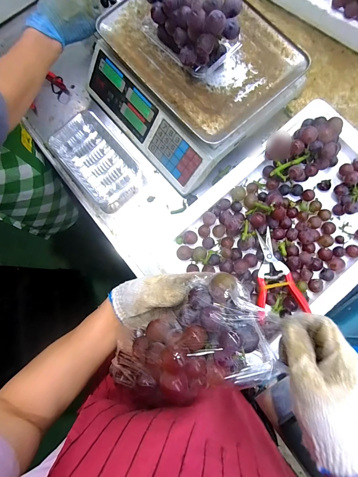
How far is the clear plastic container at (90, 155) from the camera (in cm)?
53.4
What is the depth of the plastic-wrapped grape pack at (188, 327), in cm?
25.8
